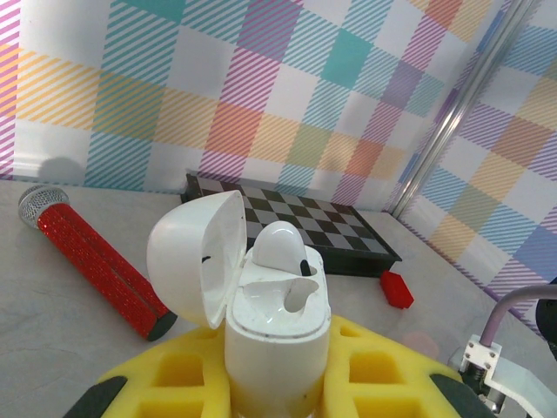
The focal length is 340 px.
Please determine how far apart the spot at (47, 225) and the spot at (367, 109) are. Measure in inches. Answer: I get 24.2 inches.
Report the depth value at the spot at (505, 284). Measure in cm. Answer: Its depth is about 75.5 centimeters.
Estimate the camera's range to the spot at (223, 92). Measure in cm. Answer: Estimated at 54.9 centimeters.
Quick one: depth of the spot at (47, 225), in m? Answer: It's roughly 0.360 meters from the lens.
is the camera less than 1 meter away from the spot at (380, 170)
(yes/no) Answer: Yes.
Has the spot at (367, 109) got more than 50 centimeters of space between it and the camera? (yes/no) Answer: Yes.
